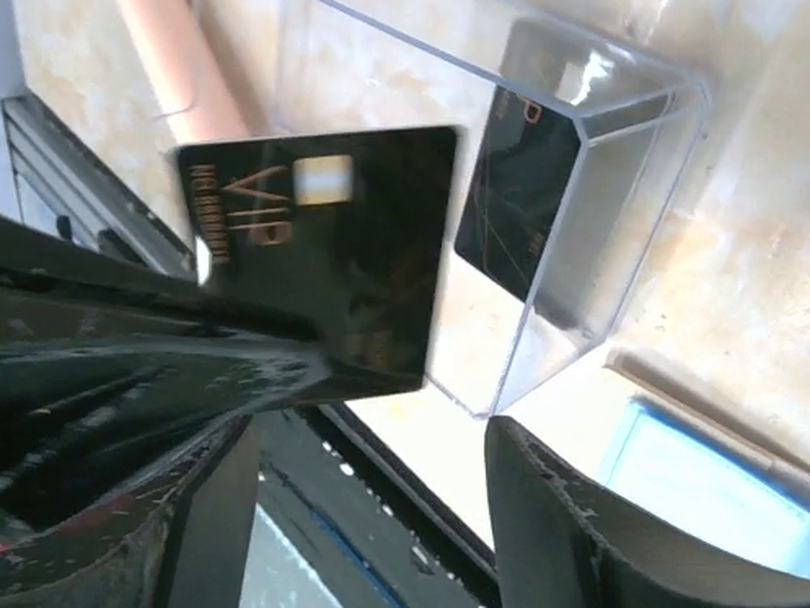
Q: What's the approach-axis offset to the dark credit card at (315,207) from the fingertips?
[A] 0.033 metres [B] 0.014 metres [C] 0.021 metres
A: [A] 0.033 metres
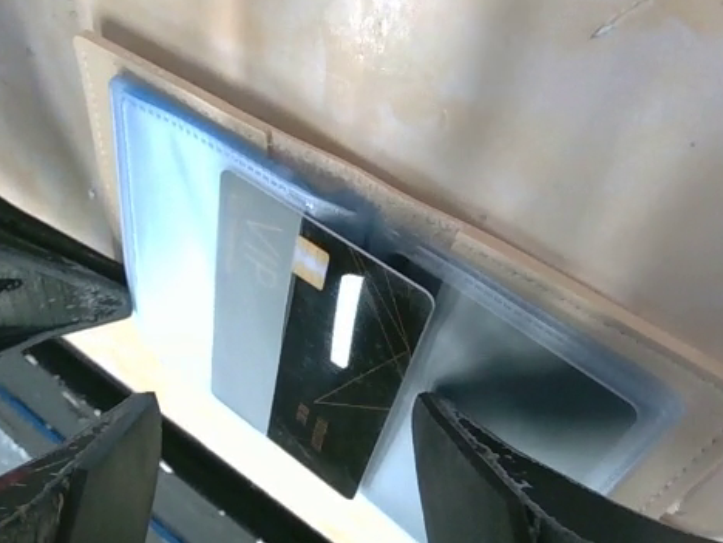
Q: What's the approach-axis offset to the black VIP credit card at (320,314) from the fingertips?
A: 0.018 metres
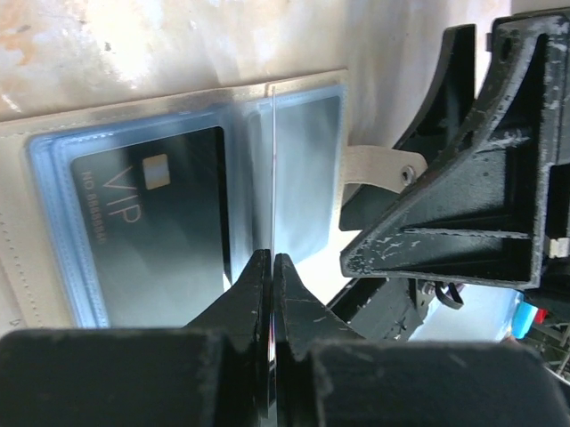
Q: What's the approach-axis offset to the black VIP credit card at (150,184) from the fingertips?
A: 0.015 metres
